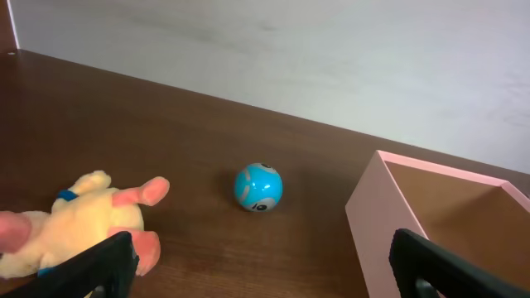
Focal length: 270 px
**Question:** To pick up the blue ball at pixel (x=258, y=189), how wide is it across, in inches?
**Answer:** Looks like 2.2 inches.

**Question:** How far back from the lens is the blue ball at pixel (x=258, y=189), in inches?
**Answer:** Roughly 12.2 inches from the viewpoint.

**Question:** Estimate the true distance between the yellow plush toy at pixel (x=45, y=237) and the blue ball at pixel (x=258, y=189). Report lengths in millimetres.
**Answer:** approx 197 millimetres

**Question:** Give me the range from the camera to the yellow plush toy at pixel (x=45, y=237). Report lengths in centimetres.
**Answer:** Close to 21.7 centimetres.

